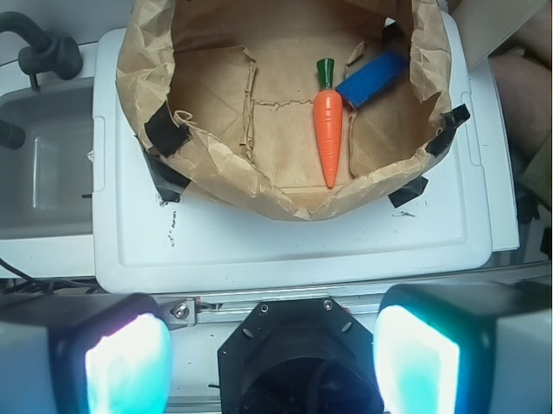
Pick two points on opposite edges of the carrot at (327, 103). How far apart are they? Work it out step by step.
True size ≈ 12.5 cm
Edge pixels: (324, 183), (330, 59)
Size in pixels = √((330 − 324)² + (183 − 59)²) = 124 px
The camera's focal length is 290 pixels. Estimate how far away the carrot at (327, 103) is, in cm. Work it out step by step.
Distance from the camera = focal length × true size ÷ size in pixels = 290 × 12.5 ÷ 124 = 29.2 cm
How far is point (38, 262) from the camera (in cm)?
29.5
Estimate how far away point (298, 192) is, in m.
0.289
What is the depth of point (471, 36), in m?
0.284
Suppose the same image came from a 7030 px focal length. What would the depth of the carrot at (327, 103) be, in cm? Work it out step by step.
Distance from the camera = focal length × true size ÷ size in pixels = 7030 × 12.5 ÷ 124 = 708.7 cm
